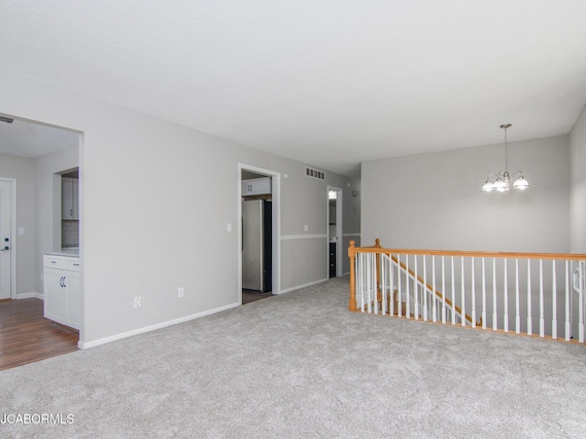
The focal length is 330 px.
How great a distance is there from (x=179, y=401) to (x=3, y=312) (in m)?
4.06

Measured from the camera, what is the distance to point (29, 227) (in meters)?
5.52

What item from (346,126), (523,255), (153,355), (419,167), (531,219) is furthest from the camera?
(419,167)

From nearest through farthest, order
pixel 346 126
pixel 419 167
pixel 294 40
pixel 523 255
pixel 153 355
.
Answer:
1. pixel 294 40
2. pixel 153 355
3. pixel 523 255
4. pixel 346 126
5. pixel 419 167

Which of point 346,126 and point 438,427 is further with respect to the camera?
point 346,126

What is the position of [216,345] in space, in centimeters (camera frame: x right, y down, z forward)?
(-73, 121, 312)

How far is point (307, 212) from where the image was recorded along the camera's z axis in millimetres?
6380

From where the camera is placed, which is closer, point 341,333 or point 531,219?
point 341,333

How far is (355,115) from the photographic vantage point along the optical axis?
3768 mm

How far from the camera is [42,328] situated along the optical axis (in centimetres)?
374

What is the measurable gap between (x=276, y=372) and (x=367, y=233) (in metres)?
4.18

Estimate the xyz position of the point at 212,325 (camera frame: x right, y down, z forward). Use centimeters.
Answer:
(-93, 123, 379)

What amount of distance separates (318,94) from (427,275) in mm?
3944

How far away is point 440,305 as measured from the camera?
5335 millimetres

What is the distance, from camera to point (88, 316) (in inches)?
121

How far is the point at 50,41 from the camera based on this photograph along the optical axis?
2.21 meters

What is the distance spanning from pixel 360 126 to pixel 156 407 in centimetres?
363

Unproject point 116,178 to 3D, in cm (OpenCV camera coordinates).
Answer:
(-180, -42, 334)

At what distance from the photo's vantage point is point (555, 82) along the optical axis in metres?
2.99

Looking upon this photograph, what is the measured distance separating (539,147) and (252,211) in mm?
4533

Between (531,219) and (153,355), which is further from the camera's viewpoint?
(531,219)

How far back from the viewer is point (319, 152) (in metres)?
5.55

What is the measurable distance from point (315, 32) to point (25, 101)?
2464 mm
